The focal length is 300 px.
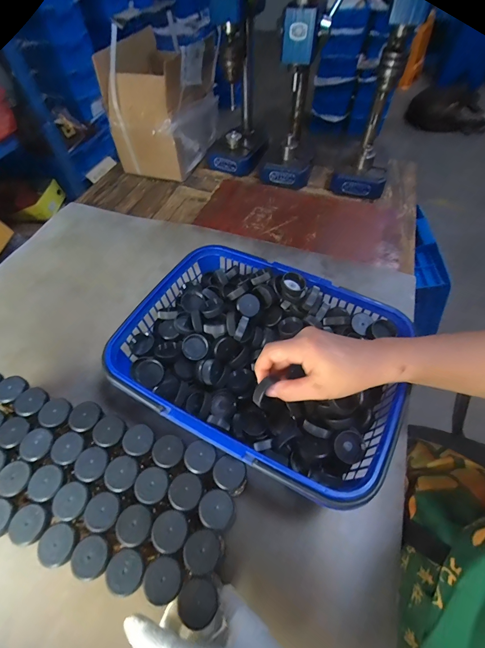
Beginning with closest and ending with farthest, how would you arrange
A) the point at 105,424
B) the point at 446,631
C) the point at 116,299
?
the point at 446,631
the point at 105,424
the point at 116,299

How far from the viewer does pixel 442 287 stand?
0.704 metres

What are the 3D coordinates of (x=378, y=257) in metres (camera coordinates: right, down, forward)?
(0.267, -0.130, 0.597)

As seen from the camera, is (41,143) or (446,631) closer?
(446,631)

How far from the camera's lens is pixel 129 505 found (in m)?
0.299

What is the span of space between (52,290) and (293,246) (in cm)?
45.5

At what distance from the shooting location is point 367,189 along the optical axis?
704mm

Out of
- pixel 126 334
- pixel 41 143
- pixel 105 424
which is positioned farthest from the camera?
pixel 41 143

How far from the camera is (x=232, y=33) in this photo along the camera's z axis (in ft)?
1.980

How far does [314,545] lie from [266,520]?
59mm

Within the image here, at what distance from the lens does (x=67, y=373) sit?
452 millimetres

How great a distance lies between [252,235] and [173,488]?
1.583 feet

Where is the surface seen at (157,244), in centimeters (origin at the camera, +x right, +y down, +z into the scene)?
(-17.4, -16.2, 62.2)

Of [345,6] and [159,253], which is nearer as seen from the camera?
[159,253]

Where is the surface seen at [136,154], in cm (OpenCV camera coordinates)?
(-26.2, -41.7, 74.8)

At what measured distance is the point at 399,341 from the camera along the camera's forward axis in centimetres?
31.5

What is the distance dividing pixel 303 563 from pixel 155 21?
2118 millimetres

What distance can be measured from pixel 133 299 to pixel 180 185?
385 millimetres

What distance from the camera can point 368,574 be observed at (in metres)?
0.326

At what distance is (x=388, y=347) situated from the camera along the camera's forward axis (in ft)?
1.001

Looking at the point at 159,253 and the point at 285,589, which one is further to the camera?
the point at 159,253

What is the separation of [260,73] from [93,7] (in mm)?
1133

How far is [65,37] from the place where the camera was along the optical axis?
127.2cm
